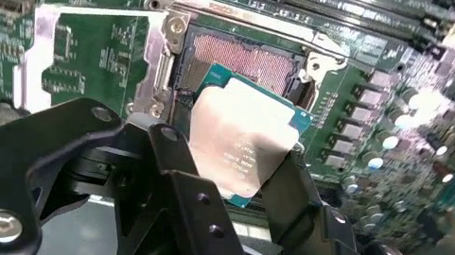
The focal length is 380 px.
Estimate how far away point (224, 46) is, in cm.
18.1
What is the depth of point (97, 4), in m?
0.174
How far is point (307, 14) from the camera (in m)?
0.173
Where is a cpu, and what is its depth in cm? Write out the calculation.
Location: (241, 145)
Endpoints: (191, 114), (280, 163)
Size in pixels = √((280 − 191)² + (163 − 114)²) = 102 px
Physical size ≈ 4.2 cm
Distance = focal length × physical size ÷ size in pixels = 380 × 4.2 ÷ 102 = 15.6 cm
